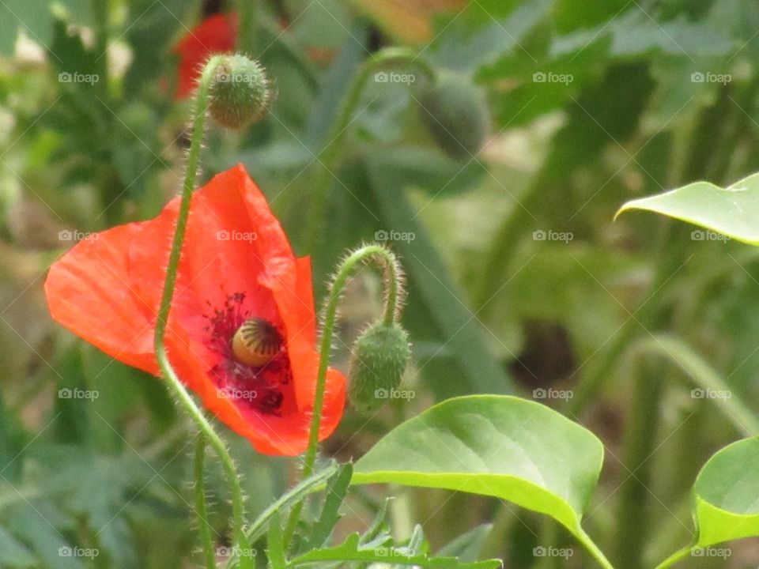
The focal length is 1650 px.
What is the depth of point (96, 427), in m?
0.44
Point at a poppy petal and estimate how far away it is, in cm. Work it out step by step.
Location: (103, 298)
Edges: (80, 243), (134, 366)
Apparent size = √((134 − 80)² + (366 − 243)²) = 134 px
Real size ≈ 2.7 cm
Depth = focal length × real size ÷ apparent size = 1650 × 2.7 ÷ 134 = 33.2 cm
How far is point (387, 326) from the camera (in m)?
0.34
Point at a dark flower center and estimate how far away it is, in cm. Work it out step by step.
Location: (248, 357)
Edges: (226, 299), (275, 414)
Apparent size = √((275 − 226)² + (414 − 299)²) = 125 px
Real size ≈ 2.7 cm
Depth = focal length × real size ÷ apparent size = 1650 × 2.7 ÷ 125 = 35.6 cm
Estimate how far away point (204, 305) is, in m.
0.35
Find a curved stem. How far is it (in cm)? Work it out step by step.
Location: (327, 337)
Edges: (285, 541), (377, 245)
Apparent size = √((377 − 285)² + (541 − 245)²) = 310 px
Real size ≈ 6.0 cm
Depth = focal length × real size ÷ apparent size = 1650 × 6.0 ÷ 310 = 31.9 cm
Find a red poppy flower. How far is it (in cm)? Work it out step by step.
Location: (209, 310)
Edges: (92, 235), (341, 408)
Apparent size = √((341 − 92)² + (408 − 235)²) = 303 px
Real size ≈ 6.2 cm
Depth = focal length × real size ÷ apparent size = 1650 × 6.2 ÷ 303 = 33.8 cm
